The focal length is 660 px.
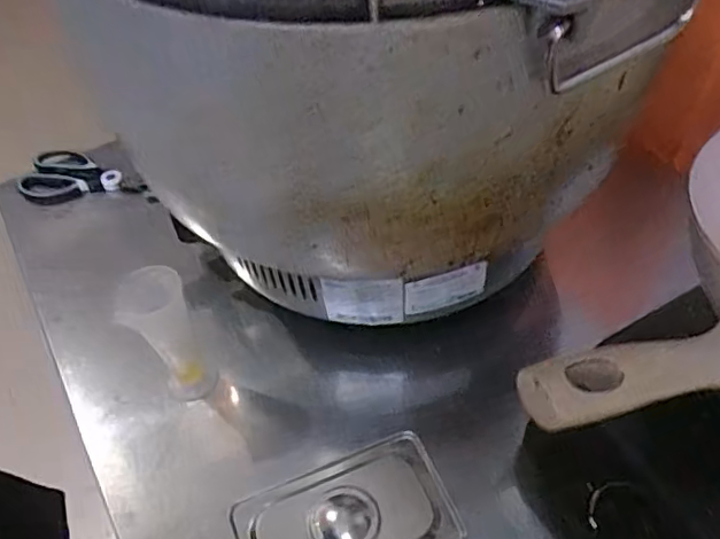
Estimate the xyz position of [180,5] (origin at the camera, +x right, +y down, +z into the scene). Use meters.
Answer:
(-0.090, -0.131, 0.345)

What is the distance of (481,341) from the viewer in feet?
2.20

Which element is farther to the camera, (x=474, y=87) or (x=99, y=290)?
(x=99, y=290)

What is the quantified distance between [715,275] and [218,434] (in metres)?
0.42

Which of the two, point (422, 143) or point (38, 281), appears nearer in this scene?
point (422, 143)

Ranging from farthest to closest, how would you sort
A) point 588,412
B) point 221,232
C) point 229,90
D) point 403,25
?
point 221,232 → point 229,90 → point 403,25 → point 588,412

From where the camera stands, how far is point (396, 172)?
0.40 meters

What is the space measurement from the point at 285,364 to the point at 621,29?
1.426 ft

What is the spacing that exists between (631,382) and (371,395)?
0.42 meters

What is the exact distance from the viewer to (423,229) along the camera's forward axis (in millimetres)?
442

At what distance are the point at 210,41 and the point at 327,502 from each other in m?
0.36

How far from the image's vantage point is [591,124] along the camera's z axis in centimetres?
43.3

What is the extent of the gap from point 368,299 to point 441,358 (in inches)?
5.59

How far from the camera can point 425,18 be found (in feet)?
1.09

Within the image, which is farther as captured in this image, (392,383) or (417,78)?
(392,383)

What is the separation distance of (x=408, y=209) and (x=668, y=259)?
0.48 m

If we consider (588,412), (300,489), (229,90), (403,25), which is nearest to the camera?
(588,412)

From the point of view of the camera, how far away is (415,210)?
42.6 centimetres

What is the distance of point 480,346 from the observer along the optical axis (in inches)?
26.40

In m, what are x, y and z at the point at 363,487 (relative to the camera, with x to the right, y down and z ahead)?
(0.003, 0.184, 0.547)

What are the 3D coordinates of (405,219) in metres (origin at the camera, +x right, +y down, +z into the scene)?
(0.029, -0.032, 0.430)

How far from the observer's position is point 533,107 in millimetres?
381

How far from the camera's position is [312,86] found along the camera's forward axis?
36.2 centimetres
